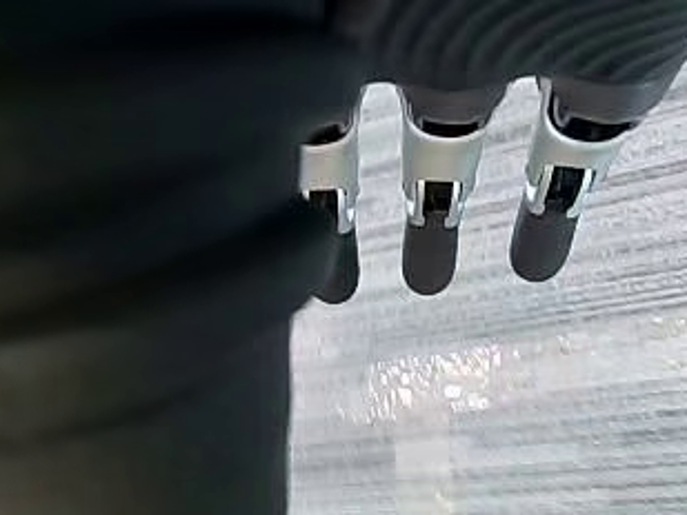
1. distance camera point 343,18
A. 6.4 cm
B. 9.7 cm
A
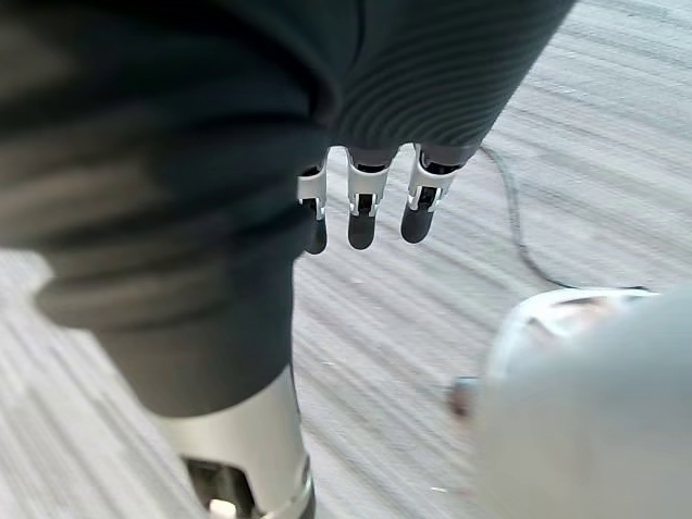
2. distance camera point 454,81
A. 1.0 cm
B. 1.9 cm
C. 7.1 cm
D. 3.7 cm
C
